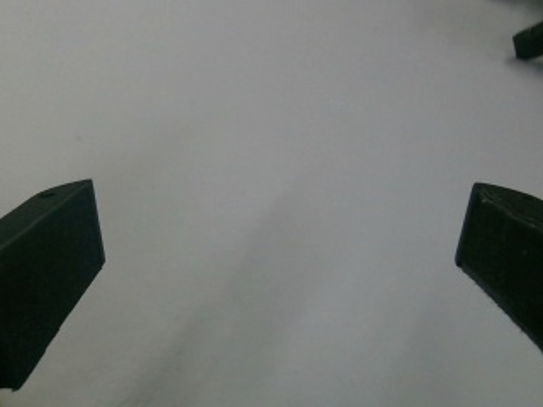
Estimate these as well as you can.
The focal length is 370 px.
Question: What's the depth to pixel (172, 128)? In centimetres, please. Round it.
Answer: Depth: 22 centimetres.

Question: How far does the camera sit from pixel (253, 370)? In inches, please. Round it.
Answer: The depth is 6 inches.

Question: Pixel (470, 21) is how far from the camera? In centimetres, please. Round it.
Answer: Approximately 31 centimetres.

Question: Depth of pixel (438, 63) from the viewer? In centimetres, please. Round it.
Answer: The depth is 27 centimetres.

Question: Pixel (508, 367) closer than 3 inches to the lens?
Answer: no

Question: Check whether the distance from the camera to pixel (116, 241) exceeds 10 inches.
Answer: no

